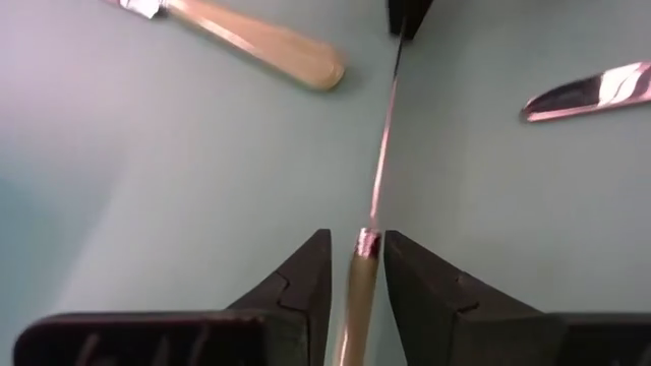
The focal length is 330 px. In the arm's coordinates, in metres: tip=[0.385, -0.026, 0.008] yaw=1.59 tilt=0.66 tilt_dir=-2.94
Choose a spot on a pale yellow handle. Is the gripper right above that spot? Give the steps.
Pale yellow handle: at (358, 280)
Going straight down, the gripper lands at: (359, 245)
Offset right in the picture: about 0.000 m
Offset up in the picture: about -0.011 m
Picture right, in the arm's axes = (cos(yaw), sin(yaw)) = (cos(1.59), sin(1.59)) = (-0.019, 1.000)
Picture up, in the arm's axes = (-sin(yaw), cos(yaw)) = (-1.000, -0.019)
Move = offset right * picture right + offset up * picture up = 0.000 * (-0.019, 1.000) + (-0.011) * (-1.000, -0.019) = (0.011, 0.000) m
Target = tip + move = (0.385, -0.026) + (0.011, 0.000) = (0.396, -0.026) m
Distance to move = sqrt(0.011^2 + 0.000^2) = 0.011 m
Lined up (within 0.02 m)? 0.011 < 0.02, so yes
